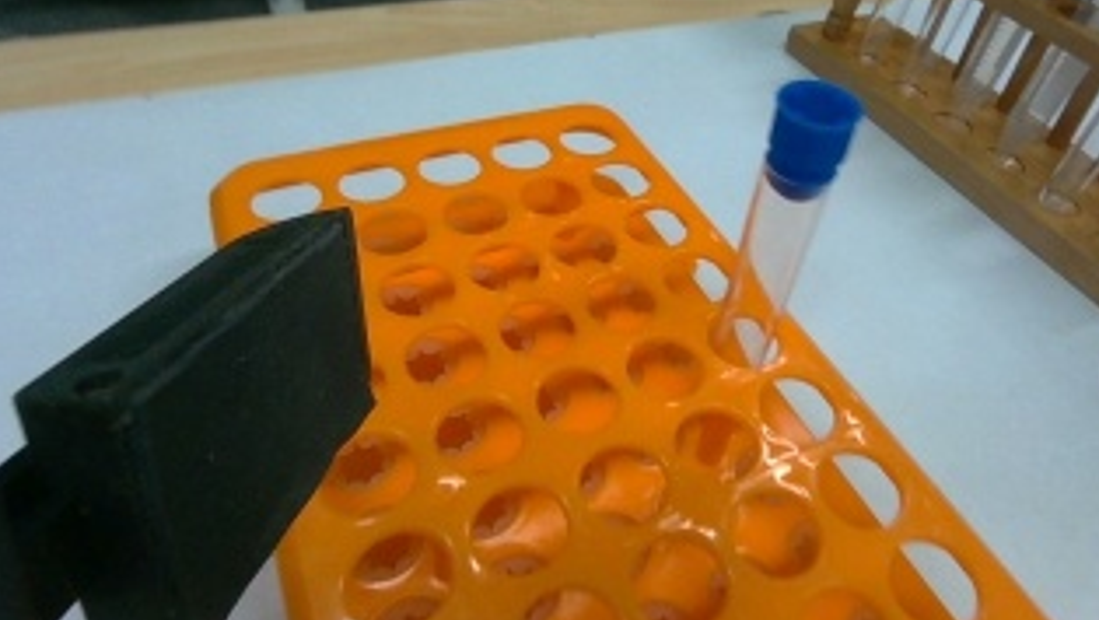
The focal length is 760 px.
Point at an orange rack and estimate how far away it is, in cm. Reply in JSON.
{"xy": [589, 481], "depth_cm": 15.8}
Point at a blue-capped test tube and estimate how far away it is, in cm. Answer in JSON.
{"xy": [817, 110], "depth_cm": 14.3}
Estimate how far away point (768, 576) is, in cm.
14.5
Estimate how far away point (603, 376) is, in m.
0.17
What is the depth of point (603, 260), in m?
0.21
